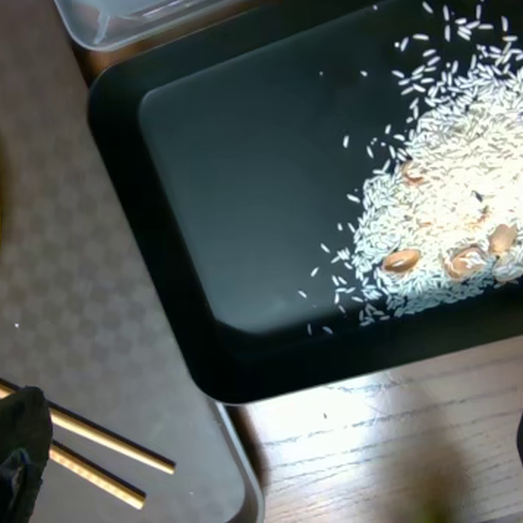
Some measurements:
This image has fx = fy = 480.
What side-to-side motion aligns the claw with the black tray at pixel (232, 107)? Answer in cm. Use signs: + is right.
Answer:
-2.7
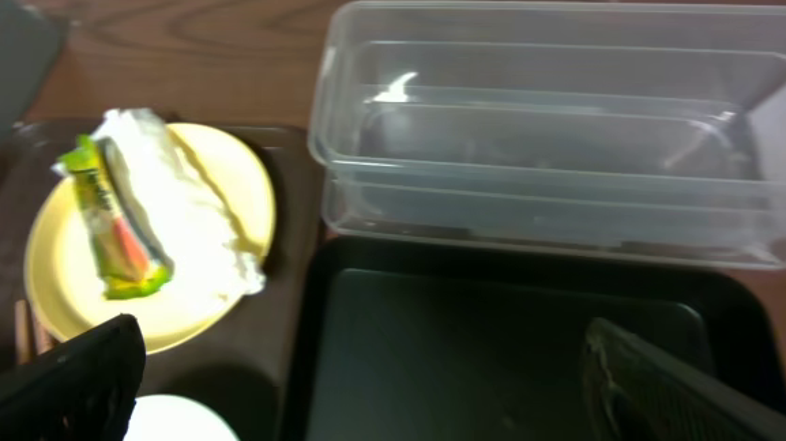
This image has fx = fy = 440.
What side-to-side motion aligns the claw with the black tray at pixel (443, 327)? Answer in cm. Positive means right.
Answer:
5.8
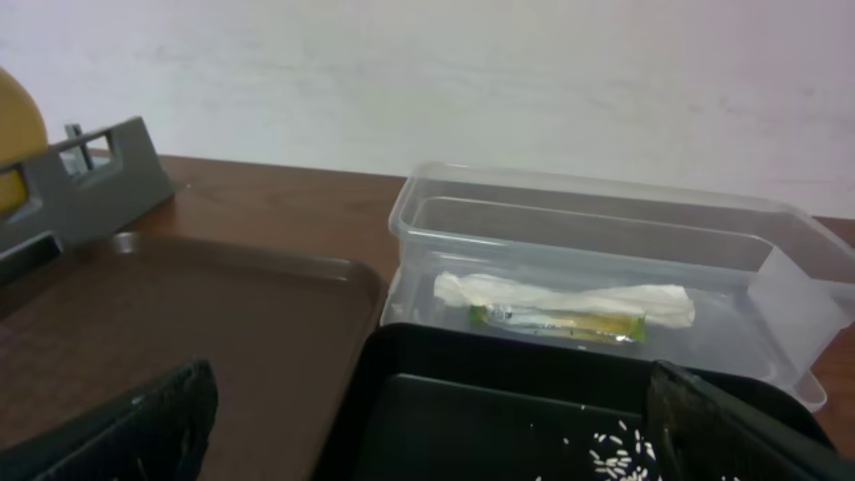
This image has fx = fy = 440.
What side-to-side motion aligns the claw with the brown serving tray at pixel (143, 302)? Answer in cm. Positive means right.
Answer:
-23.4
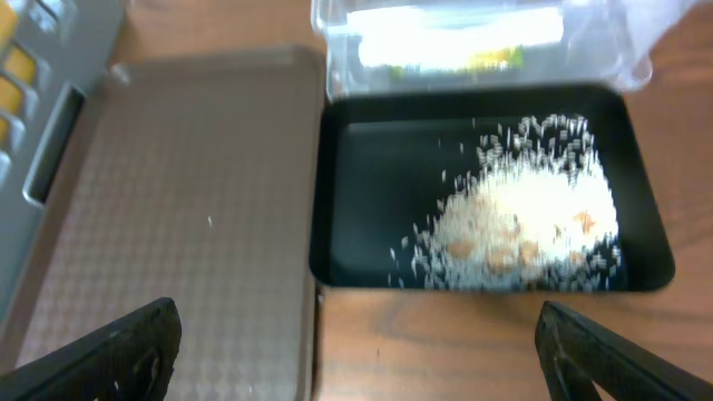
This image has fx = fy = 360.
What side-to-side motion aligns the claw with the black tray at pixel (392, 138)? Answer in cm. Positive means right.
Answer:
3.8
